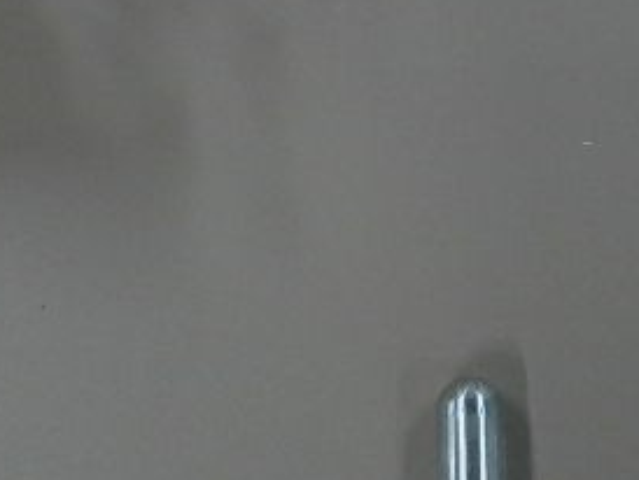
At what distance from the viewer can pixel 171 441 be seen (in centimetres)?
40.8

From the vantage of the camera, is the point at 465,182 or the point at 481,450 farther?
the point at 465,182

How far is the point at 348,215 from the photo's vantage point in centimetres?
41.5

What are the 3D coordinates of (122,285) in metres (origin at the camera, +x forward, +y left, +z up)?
(0.418, 0.072, -0.016)

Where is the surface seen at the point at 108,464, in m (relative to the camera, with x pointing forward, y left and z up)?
(0.409, 0.075, -0.080)

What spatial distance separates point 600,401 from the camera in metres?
0.398

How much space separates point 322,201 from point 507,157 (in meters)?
0.073

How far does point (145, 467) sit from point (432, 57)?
0.611 feet

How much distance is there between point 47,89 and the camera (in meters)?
0.430

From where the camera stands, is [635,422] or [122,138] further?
[122,138]

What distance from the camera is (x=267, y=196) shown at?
418mm

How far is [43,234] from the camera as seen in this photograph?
423 mm

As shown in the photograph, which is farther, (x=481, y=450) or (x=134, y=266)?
(x=134, y=266)

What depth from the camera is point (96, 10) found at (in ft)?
1.422

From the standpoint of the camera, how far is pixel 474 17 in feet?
1.383

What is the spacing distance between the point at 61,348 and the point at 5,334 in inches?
0.83

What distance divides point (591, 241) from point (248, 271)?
13.0 cm

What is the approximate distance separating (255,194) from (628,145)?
0.476 ft

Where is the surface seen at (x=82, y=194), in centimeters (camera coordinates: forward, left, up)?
(42.3, 8.8, 1.8)

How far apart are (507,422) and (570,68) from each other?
13.9cm

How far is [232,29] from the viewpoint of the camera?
42.8 centimetres
